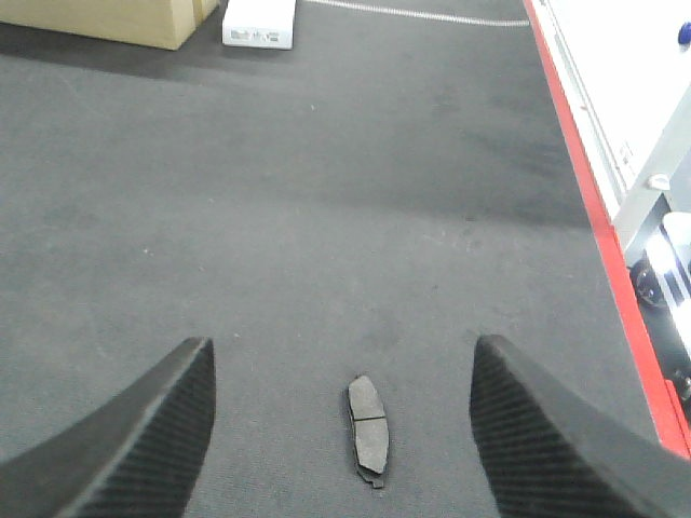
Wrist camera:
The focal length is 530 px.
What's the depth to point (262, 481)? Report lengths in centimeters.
48.6 cm
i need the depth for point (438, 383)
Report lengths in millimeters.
571 mm
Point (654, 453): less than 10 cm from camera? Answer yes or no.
Yes
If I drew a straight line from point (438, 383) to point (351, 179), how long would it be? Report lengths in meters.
0.356 m
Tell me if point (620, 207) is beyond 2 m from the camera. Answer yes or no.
No
